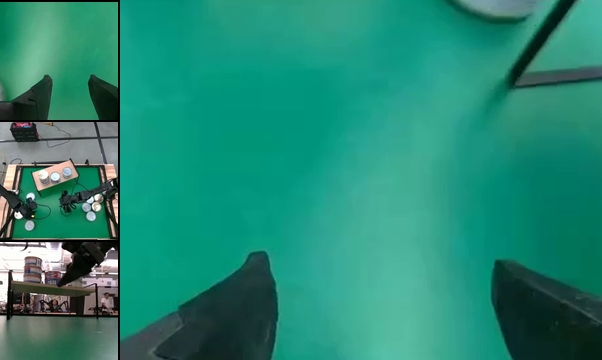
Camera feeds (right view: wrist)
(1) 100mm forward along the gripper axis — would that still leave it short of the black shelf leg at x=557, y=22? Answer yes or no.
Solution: yes
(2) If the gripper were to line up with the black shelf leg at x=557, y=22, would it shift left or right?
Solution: right
